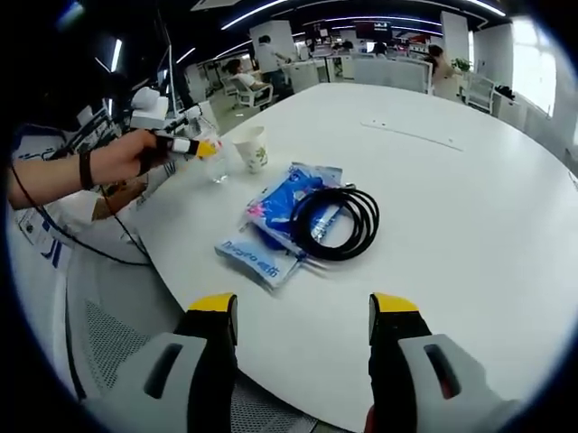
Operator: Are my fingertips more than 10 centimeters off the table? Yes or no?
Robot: no
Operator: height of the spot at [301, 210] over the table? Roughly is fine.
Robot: Its height is 3 centimeters.
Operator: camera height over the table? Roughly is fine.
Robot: The camera is at 21 centimeters.
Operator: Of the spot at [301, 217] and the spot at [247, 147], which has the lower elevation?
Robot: It's the spot at [301, 217].
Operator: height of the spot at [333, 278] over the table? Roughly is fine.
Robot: It's 0 centimeters up.
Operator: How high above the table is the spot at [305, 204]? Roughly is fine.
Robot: Its height is 3 centimeters.
